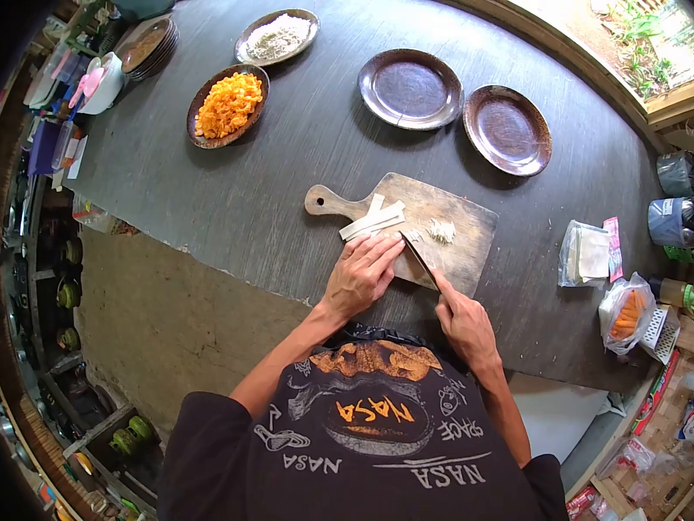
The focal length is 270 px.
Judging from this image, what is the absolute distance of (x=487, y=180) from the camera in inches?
16.36

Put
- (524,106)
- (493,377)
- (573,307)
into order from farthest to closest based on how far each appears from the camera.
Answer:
(573,307)
(524,106)
(493,377)

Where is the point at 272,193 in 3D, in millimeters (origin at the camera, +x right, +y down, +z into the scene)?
(-133, -119, 448)

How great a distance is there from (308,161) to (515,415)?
1.832 ft

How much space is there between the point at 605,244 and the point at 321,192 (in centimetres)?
61.1

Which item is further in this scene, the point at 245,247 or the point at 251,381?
the point at 245,247

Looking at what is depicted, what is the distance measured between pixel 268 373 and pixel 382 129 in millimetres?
441

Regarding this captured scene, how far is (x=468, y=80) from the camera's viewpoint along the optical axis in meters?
0.40

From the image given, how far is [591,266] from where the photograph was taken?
37.9 cm

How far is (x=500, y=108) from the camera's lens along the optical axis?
1.284 feet

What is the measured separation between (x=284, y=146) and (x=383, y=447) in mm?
467

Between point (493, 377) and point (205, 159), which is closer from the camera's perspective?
point (493, 377)

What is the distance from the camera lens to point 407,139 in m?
0.42

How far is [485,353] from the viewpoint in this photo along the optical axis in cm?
34.4

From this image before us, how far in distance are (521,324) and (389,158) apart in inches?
15.99

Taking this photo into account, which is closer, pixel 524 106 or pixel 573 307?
pixel 524 106

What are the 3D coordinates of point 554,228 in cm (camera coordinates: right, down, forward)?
(41.4, -7.0, 41.3)

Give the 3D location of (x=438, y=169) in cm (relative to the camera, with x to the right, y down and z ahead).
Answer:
(15.5, -15.9, 42.3)

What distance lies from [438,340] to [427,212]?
0.22 meters

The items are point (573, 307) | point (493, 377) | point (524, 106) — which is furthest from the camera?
point (573, 307)

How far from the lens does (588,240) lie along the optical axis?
0.38 metres

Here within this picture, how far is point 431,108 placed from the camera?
40.4 cm

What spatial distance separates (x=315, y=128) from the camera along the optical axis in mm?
434
